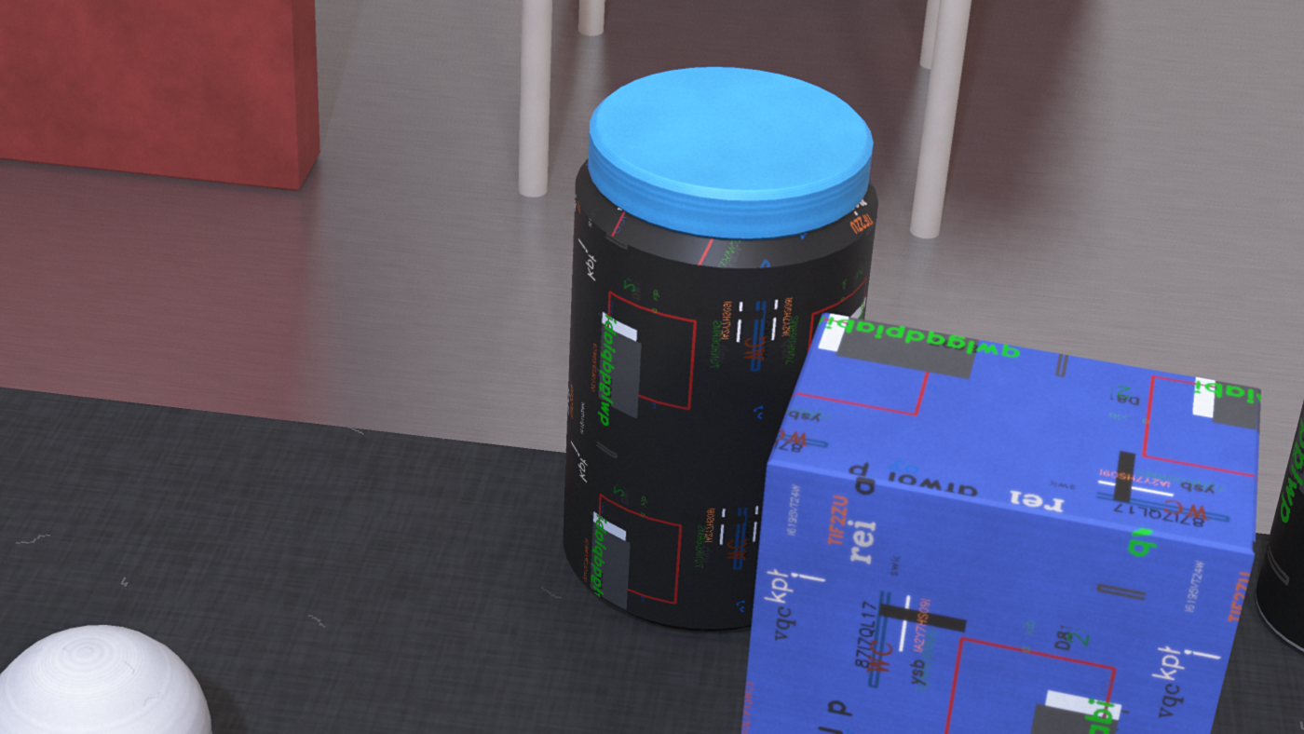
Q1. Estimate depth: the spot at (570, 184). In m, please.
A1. roughly 2.16 m

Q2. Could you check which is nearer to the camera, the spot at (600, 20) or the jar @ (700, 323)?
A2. the jar @ (700, 323)

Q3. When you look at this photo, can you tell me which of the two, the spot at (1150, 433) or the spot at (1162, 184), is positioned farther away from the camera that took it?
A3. the spot at (1162, 184)

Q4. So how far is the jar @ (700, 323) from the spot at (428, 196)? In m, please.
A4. roughly 1.57 m

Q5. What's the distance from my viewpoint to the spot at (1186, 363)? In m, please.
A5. roughly 1.94 m

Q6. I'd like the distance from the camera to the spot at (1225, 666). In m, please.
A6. roughly 0.43 m

